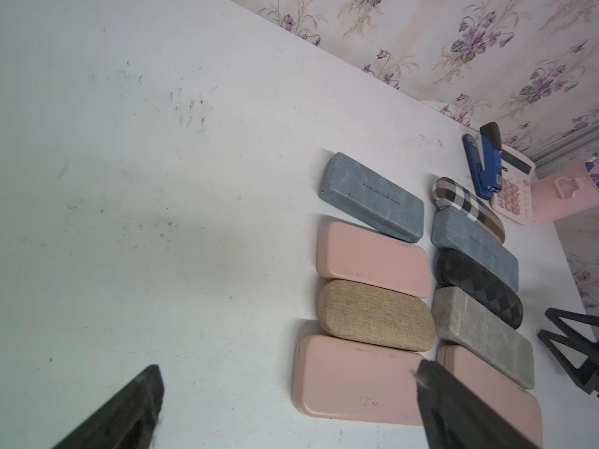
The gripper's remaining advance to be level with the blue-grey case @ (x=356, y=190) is 0.279 m.
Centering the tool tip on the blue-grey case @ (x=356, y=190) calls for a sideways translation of 0.085 m to the right.
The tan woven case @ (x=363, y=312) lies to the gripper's right.
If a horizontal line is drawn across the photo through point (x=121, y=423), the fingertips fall above it.
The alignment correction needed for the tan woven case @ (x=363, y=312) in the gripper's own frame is 0.079 m to the right and 0.127 m down.
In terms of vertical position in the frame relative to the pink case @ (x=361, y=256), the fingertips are further down.
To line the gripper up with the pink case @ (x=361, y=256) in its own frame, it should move 0.084 m to the right and 0.089 m down.
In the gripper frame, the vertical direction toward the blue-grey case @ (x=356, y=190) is down.
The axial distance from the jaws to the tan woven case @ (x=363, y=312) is 0.162 m.
